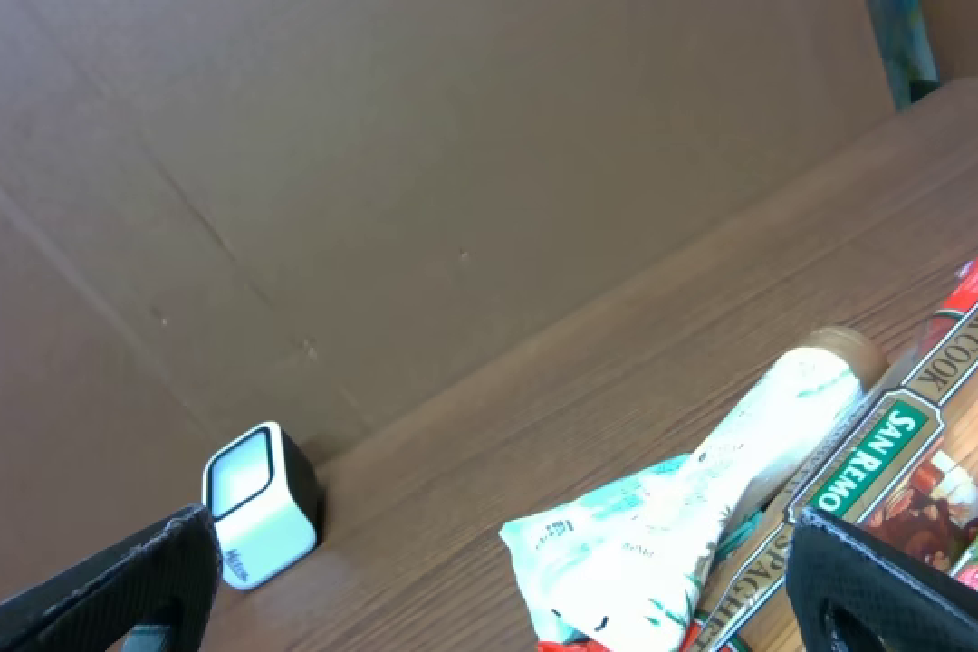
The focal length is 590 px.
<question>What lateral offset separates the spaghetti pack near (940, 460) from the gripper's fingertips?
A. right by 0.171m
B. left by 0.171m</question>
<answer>A.</answer>
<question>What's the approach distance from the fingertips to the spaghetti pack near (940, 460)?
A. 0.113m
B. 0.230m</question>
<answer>A.</answer>
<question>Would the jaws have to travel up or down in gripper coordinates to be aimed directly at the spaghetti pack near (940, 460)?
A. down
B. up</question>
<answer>A.</answer>
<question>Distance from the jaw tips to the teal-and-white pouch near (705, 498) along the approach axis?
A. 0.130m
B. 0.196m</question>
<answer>A.</answer>
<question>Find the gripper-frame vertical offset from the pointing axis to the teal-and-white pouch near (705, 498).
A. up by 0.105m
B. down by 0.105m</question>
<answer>B.</answer>
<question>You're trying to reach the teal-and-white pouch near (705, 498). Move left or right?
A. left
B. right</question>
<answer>B.</answer>
